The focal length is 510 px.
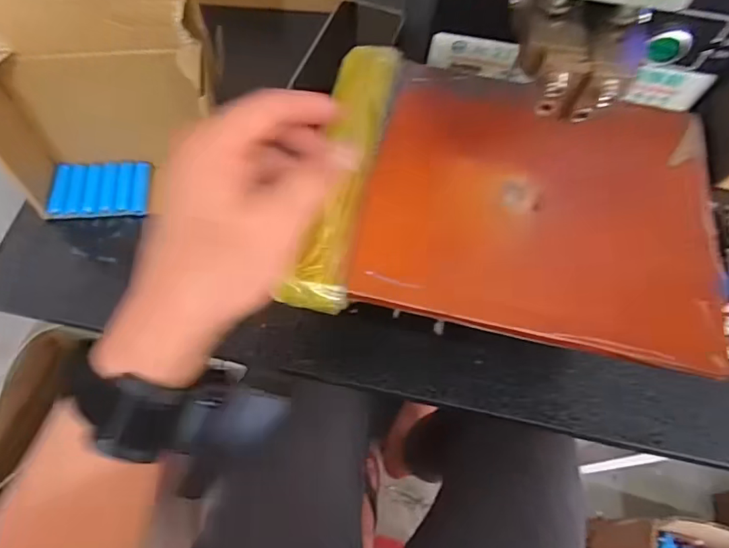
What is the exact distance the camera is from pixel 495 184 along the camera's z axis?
349 millimetres

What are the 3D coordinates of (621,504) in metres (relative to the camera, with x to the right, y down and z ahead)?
(0.503, 0.454, 1.070)

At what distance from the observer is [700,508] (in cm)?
108.4

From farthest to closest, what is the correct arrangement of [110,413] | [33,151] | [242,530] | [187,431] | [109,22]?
1. [242,530]
2. [33,151]
3. [109,22]
4. [187,431]
5. [110,413]

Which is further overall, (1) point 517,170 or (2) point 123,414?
(1) point 517,170

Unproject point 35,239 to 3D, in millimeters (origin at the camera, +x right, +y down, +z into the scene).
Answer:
(-290, -30, 420)

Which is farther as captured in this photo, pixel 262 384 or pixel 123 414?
pixel 262 384

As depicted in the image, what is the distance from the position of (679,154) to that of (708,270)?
92 mm

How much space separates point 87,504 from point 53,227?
0.953 ft

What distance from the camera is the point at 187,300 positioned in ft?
0.670

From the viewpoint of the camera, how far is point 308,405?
20.59 inches

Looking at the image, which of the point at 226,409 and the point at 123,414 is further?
the point at 226,409

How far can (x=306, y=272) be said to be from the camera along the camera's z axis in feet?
0.981

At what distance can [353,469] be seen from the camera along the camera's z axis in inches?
20.05

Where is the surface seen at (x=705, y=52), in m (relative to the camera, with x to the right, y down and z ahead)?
(0.249, -0.163, 0.396)

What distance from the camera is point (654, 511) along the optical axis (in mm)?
1034

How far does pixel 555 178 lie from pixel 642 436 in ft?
0.673

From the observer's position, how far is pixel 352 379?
40.4 cm

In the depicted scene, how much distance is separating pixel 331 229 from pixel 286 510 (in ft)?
1.037

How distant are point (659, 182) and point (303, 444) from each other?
0.381m

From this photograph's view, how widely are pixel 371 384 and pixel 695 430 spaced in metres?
0.241

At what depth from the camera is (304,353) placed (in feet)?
1.326

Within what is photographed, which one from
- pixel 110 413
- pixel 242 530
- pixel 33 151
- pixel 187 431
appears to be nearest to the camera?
pixel 110 413
